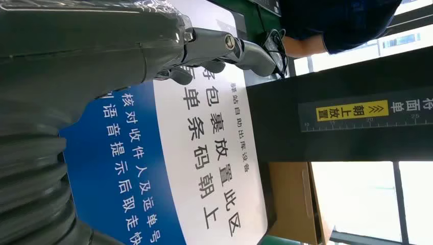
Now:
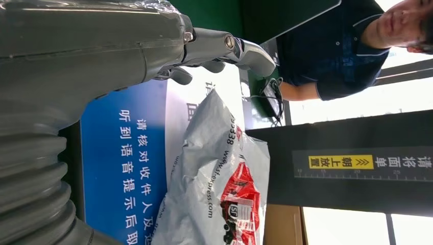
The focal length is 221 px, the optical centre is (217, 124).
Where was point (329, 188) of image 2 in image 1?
[338, 140]
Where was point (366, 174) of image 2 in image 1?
[380, 122]
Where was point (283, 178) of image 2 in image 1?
[289, 134]
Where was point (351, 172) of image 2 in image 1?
[363, 121]
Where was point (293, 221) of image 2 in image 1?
[301, 177]
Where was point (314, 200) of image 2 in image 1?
[323, 154]
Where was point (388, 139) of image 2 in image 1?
[407, 80]
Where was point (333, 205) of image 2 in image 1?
[343, 157]
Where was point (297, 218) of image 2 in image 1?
[305, 174]
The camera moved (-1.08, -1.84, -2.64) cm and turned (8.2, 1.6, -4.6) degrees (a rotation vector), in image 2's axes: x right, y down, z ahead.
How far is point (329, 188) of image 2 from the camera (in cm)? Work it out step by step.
Same point in image 1: (338, 140)
Lens distortion: small
Without the rotation = (338, 140) rotated by (-8.2, -1.6, 4.6) degrees = (330, 181)
Disparity in y = 181 - 188 = -7 px, too small to triangulate
Depth ≈ 36.1 cm
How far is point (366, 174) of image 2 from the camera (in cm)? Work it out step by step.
Same point in image 1: (380, 122)
Lens distortion: small
Without the rotation = (380, 122) rotated by (-8.2, -1.6, 4.6) degrees = (371, 166)
Disparity in y = 166 - 174 = -8 px, too small to triangulate
Depth ≈ 33.2 cm
